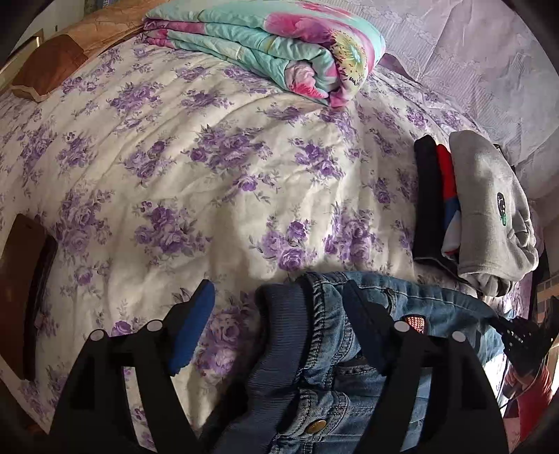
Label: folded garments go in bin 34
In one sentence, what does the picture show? The picture shows a gripper's dark fingers above a blue denim garment on a bed with a floral sheet, with folded fabrics nearby.
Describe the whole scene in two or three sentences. A bed is covered with a pale sheet printed with purple flowers, and a denim garment lies on it between two dark gripper fingers. A folded, brightly coloured blanket sits at the far side, with a stack of folded cloth to the right. A dark brown flat item lies at the left edge.
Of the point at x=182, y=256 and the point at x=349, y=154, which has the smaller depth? Closer: the point at x=182, y=256
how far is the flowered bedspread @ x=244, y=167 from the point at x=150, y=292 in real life It comes to 13.2 cm.
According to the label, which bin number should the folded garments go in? Bin 34
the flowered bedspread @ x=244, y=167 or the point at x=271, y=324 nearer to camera It's the point at x=271, y=324.
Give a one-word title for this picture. Laundry
